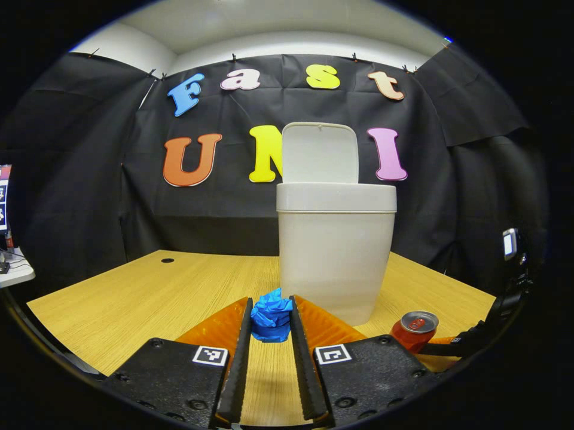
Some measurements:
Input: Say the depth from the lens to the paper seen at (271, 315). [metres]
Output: 0.115 metres
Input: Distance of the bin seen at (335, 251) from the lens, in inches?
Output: 10.2 inches
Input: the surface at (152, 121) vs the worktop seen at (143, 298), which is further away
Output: the surface at (152, 121)
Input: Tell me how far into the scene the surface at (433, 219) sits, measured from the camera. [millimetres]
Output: 696 millimetres
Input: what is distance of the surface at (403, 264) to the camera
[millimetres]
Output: 586 millimetres
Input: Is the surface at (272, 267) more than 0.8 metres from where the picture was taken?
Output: no
